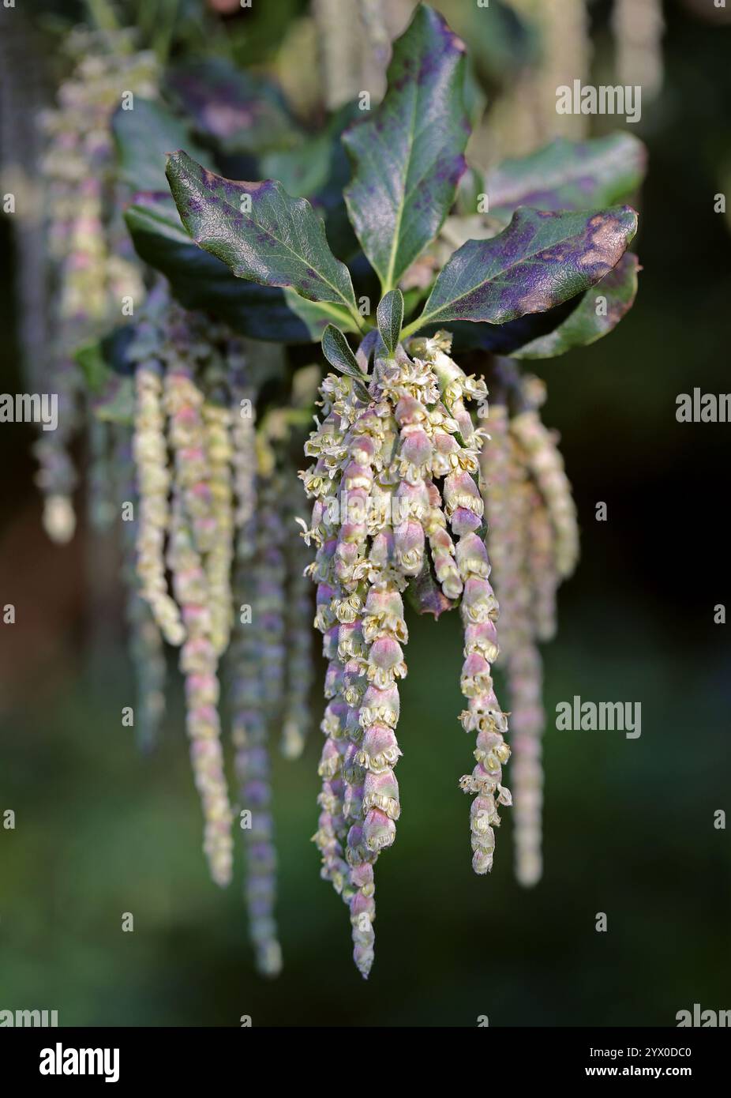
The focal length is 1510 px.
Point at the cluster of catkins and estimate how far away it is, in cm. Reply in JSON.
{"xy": [222, 574], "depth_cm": 45.9}
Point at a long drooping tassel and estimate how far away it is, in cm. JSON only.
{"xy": [372, 583], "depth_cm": 36.1}
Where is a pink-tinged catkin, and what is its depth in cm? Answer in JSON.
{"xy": [356, 639], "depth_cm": 36.6}
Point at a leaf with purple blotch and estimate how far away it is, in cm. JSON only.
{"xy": [528, 266], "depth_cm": 38.9}
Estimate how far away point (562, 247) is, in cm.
38.6
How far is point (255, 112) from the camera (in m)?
0.551
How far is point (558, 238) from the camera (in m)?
0.386
